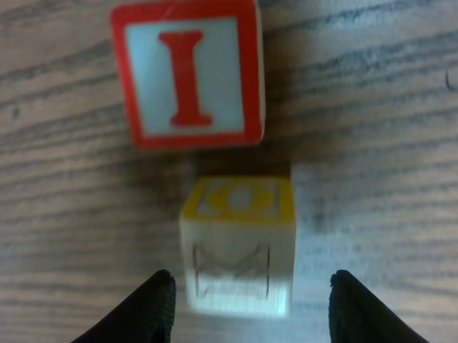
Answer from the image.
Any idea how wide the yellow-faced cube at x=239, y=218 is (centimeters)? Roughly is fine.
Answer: 3 cm
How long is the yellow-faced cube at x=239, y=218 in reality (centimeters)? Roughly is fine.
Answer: 4 cm
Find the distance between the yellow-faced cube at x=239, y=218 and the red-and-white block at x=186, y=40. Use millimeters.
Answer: 42 mm
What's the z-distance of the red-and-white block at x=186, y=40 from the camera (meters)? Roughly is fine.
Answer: 0.06 m
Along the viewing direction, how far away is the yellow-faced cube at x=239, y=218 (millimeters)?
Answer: 80 mm
